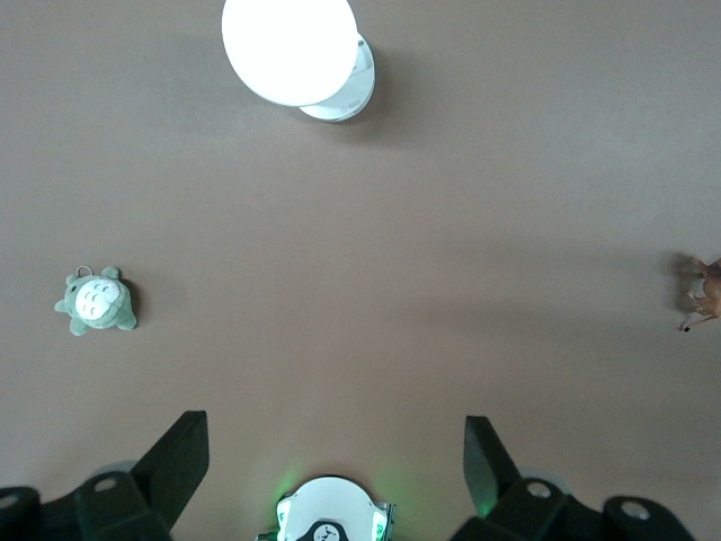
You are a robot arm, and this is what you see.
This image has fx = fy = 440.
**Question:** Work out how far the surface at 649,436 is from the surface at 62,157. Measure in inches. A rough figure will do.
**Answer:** 39 in

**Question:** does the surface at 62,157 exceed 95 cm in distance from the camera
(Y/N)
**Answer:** N

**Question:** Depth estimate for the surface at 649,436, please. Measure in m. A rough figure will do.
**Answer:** 0.69 m

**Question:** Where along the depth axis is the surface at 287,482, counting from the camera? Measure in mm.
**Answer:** 746 mm

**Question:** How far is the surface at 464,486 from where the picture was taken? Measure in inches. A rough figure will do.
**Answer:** 29 in

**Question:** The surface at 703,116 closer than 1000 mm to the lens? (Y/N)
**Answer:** Y

